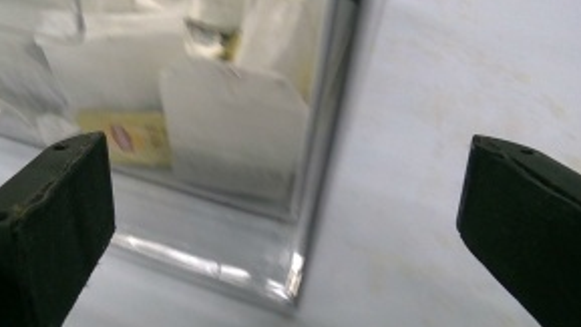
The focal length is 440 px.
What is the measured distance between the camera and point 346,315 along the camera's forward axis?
0.137 metres

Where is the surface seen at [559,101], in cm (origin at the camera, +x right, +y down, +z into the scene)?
(11.4, -2.7, 19.6)

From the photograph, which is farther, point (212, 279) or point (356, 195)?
point (356, 195)

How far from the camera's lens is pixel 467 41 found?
0.218m

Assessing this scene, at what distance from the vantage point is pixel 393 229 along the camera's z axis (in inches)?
6.10

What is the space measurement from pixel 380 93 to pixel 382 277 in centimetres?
8.4

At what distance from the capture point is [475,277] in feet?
0.482

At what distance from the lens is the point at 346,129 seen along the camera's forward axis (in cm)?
18.1

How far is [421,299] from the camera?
0.141m

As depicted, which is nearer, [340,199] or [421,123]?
[340,199]

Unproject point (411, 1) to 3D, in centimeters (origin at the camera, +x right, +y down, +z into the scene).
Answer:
(6.4, -8.8, 23.7)

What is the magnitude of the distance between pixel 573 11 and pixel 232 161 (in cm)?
21.1

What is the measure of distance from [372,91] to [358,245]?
0.246ft

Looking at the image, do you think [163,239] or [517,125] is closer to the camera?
[163,239]

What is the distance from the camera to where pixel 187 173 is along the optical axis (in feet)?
0.483

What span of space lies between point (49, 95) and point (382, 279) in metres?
0.123

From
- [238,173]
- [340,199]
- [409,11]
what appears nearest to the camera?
[238,173]

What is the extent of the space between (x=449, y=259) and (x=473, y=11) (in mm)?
146

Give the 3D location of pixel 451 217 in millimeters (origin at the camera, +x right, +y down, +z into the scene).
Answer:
(55, 19, 159)

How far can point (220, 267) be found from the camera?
0.469 feet

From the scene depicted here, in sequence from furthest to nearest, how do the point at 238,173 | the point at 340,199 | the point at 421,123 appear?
the point at 421,123, the point at 340,199, the point at 238,173

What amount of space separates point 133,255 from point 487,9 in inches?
8.37

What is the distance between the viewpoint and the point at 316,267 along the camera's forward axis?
0.145m
